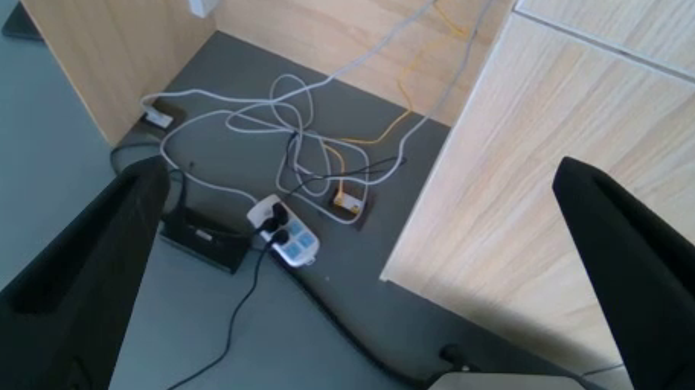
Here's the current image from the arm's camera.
Operator: Say whether the power strip at column 285, row 232 is located less than 200 cm from the camera that shot this. Reply YES or NO.
Robot: YES
Operator: For the log: distance between the power strip at column 285, row 232 and the spot at pixel column 150, row 119? Round it.
Robot: 47 cm
Operator: Tell me the distance from the camera to the spot at pixel column 683, row 160. Round it.
Robot: 54 cm
